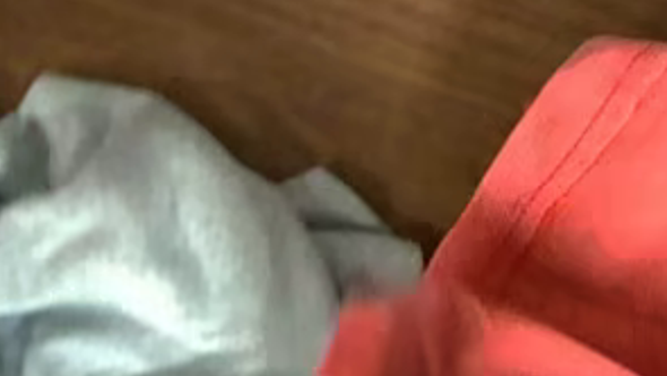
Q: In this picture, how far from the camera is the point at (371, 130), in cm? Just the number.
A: 18.0
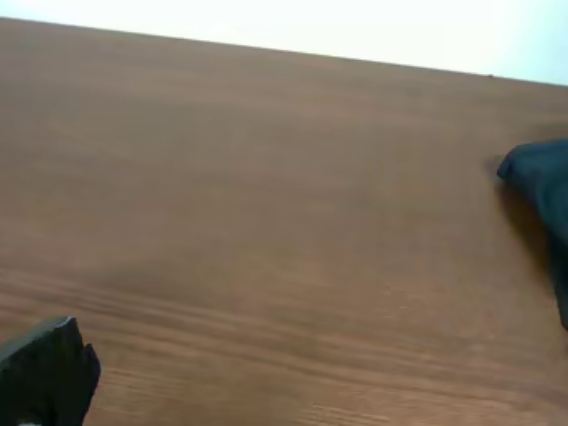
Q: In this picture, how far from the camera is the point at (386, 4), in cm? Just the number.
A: 55.2
